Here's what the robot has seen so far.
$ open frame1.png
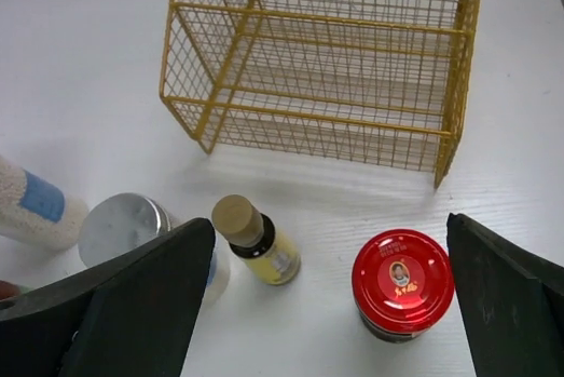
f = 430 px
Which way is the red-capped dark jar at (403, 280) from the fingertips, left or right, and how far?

4.3cm right.

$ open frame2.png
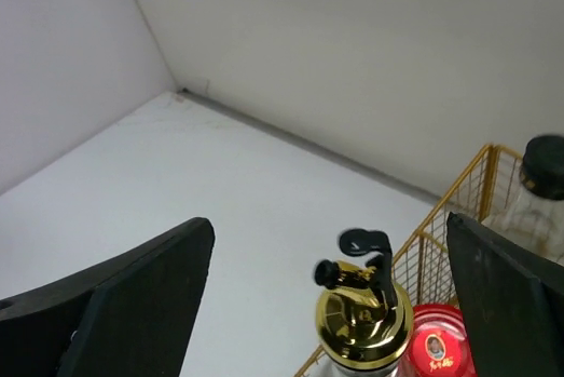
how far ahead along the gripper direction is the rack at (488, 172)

12.0cm.

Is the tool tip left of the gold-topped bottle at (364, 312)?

Yes.

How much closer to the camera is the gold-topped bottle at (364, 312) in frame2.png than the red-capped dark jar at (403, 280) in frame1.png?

12.6cm.

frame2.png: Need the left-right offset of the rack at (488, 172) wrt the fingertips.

11.3cm right.

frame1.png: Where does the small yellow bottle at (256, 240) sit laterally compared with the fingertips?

5.6cm left.

